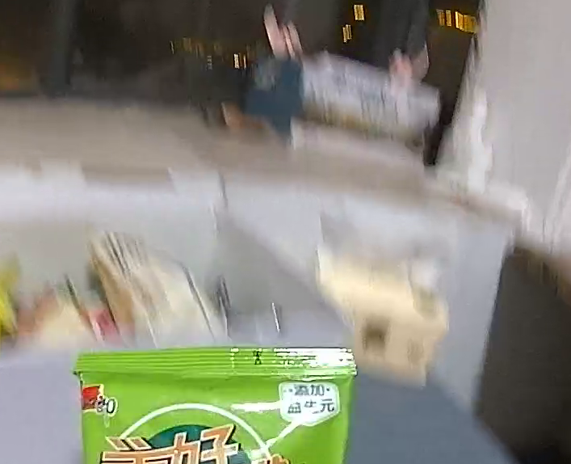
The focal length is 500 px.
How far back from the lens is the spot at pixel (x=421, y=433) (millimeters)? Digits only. 393
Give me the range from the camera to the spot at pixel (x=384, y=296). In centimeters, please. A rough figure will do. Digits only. 44
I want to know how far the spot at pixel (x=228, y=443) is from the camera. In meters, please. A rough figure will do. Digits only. 0.09
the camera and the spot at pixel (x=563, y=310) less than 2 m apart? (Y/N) Y
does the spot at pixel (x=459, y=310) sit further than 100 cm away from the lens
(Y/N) N
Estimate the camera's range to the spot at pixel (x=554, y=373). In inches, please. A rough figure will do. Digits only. 37
